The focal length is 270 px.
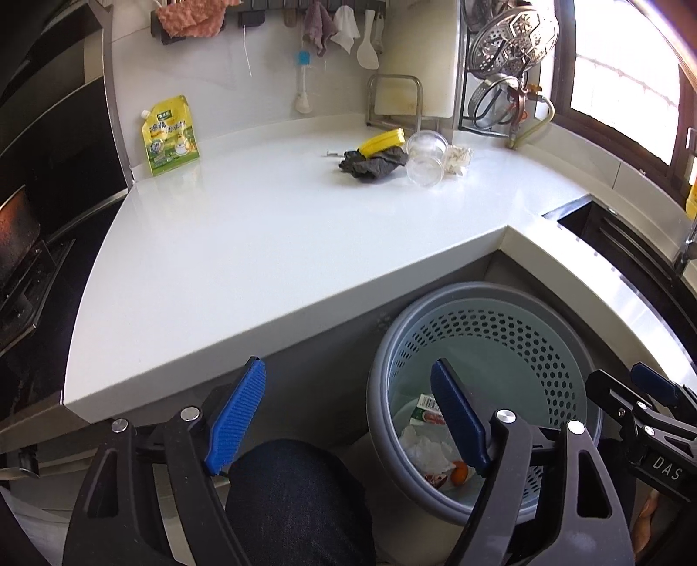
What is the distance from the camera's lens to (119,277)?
0.668 feet

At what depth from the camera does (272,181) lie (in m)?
0.35

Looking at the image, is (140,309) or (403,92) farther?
(403,92)

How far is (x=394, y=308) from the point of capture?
0.26 m

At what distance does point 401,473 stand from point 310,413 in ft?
0.51

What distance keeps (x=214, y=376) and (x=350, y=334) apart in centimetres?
12.9

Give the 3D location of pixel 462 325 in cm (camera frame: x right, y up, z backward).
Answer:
(15.0, -4.5, -32.8)

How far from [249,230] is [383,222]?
136 mm

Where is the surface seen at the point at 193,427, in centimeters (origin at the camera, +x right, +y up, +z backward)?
(-4.6, -4.0, -6.2)

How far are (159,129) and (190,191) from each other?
0.926 feet

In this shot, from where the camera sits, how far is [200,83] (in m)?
0.41

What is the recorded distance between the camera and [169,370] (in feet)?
0.48

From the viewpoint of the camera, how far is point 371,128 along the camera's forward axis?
0.66m

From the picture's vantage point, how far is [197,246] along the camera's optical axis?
0.776 ft

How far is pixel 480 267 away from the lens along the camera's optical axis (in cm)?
32.5

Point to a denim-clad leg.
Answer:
[296,501]

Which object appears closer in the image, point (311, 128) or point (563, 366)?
point (563, 366)

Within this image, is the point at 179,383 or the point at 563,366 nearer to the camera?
the point at 179,383
